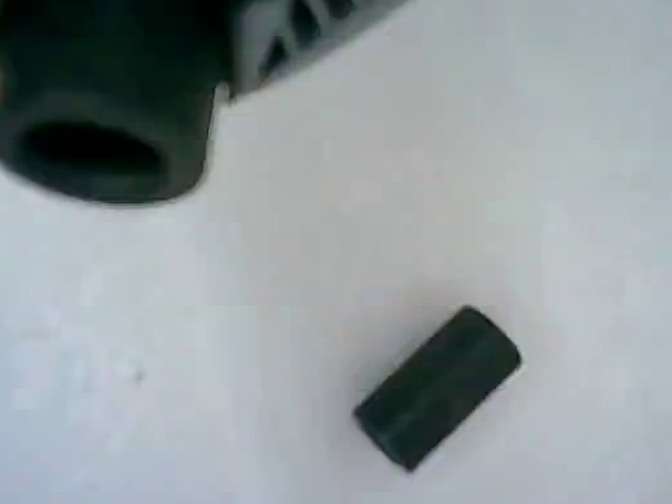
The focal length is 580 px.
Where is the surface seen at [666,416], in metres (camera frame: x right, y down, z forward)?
(0.129, 0.064, 0.223)

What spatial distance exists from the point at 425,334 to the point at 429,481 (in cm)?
6.1

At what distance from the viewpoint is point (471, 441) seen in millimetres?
241

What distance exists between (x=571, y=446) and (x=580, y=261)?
7.6 centimetres

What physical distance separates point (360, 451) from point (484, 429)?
5.4 cm

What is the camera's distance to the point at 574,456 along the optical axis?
0.752 feet

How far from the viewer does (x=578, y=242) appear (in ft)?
0.802

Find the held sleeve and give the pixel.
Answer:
(96, 123)

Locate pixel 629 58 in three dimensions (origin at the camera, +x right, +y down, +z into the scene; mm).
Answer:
(128, -84, 254)

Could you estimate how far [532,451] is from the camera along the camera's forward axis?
23.4cm

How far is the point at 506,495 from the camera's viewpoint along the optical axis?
23.3 cm

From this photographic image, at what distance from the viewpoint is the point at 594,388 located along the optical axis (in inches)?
9.14

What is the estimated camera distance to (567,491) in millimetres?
227

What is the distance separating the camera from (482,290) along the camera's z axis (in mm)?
251
